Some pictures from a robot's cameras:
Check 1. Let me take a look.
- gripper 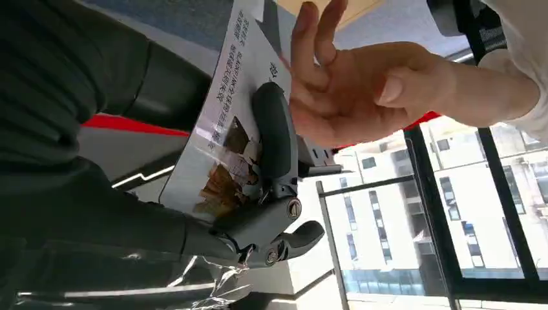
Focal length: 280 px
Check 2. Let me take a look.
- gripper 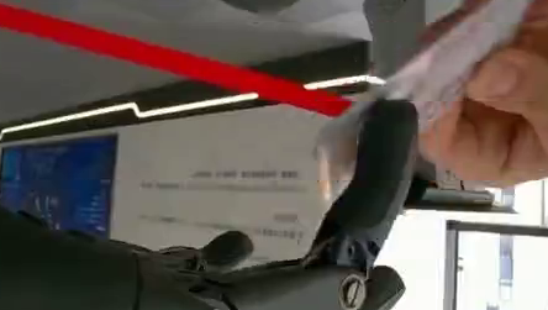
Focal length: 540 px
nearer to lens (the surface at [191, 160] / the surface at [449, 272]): The surface at [449, 272].
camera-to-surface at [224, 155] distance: 4.13 metres.
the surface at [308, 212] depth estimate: 3.38 metres.
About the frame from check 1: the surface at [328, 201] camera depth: 3.71 metres.
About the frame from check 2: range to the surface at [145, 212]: 4.85 metres.
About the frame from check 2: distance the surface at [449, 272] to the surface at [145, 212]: 2.70 metres.
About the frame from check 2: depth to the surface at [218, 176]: 4.14 metres.
